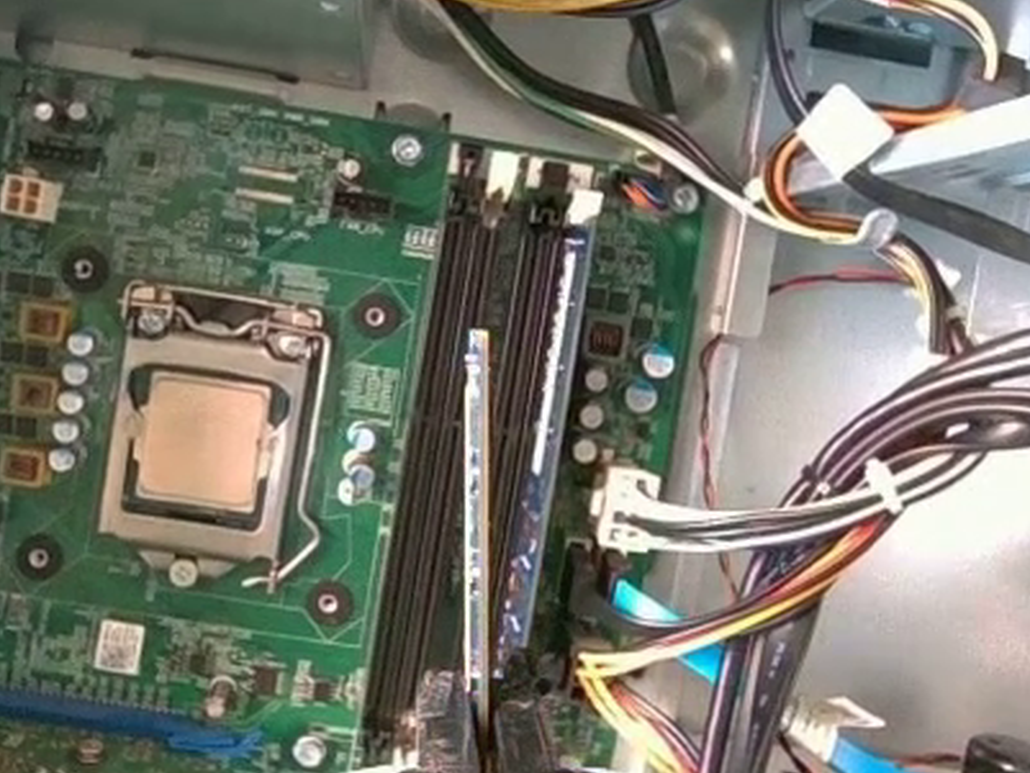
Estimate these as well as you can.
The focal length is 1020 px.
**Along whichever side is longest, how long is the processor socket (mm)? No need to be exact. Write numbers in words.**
Seventy-two millimetres.

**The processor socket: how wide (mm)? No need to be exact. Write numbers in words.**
Fifty millimetres.

